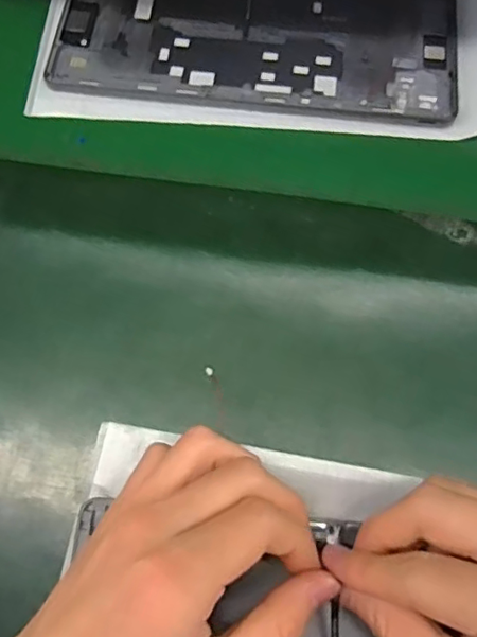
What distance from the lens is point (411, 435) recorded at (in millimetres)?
306

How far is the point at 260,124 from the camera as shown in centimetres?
36.2

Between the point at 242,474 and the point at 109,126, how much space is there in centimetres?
22.7

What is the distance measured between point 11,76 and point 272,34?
16.9 centimetres

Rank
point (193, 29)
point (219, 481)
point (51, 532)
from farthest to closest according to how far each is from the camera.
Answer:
point (193, 29) → point (51, 532) → point (219, 481)

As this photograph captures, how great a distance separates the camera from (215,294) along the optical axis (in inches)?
12.68

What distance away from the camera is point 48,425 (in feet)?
1.010

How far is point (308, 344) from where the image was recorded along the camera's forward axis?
317 millimetres

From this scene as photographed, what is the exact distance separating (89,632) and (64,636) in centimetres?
1.3

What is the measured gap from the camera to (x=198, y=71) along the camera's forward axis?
0.376 meters

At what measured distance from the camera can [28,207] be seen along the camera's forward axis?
0.333 m

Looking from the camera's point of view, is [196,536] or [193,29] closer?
[196,536]

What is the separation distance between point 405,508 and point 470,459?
0.232 feet

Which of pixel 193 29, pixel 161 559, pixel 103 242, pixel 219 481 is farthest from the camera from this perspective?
pixel 193 29

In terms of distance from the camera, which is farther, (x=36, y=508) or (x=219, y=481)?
(x=36, y=508)

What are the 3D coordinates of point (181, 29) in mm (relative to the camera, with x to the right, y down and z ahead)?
(-37, -191, 386)

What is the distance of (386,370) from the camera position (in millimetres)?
313

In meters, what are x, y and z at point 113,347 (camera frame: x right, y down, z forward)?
(-0.064, 0.014, 0.315)

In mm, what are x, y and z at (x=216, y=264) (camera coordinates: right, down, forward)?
(-12, -30, 327)

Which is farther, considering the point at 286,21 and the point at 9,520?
the point at 286,21

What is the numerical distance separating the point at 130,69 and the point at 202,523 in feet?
0.917

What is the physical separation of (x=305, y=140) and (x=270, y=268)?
0.090 m

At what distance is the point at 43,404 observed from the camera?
1.018 ft
